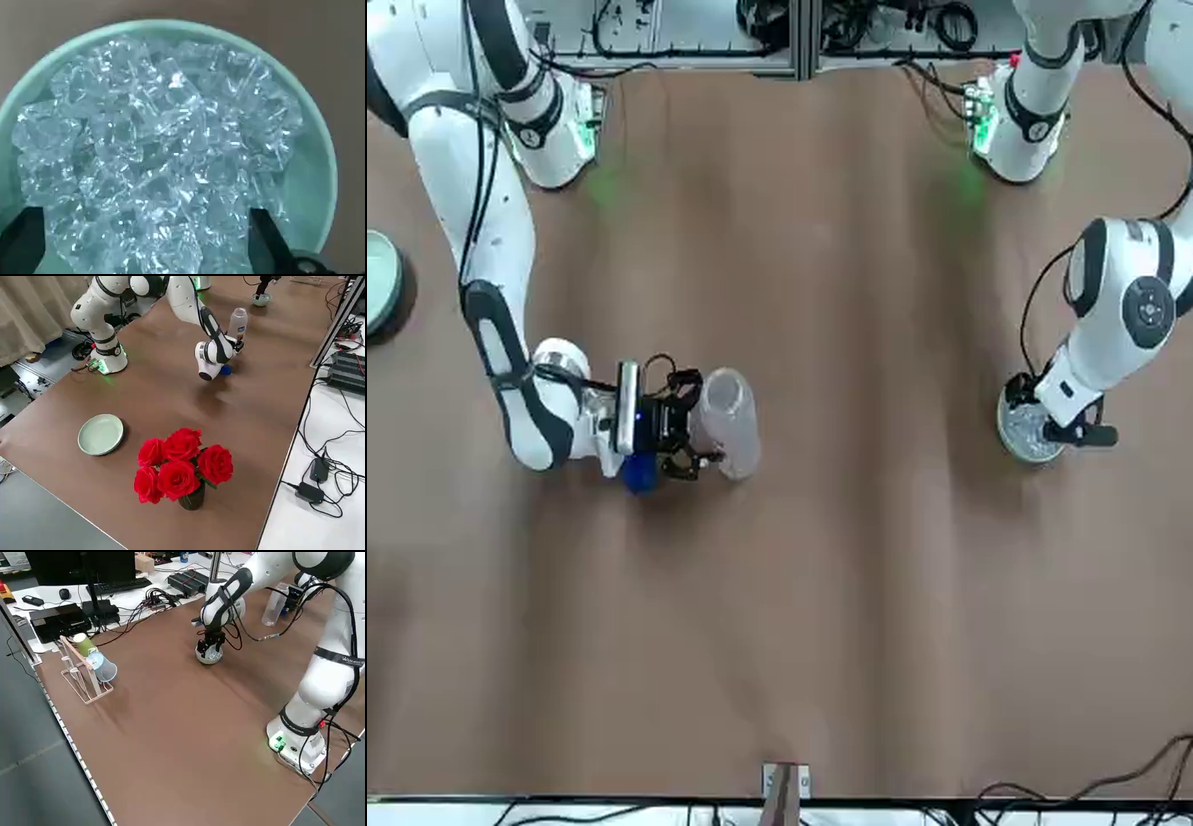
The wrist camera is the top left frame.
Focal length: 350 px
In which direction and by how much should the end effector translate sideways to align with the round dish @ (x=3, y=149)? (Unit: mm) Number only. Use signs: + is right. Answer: -55
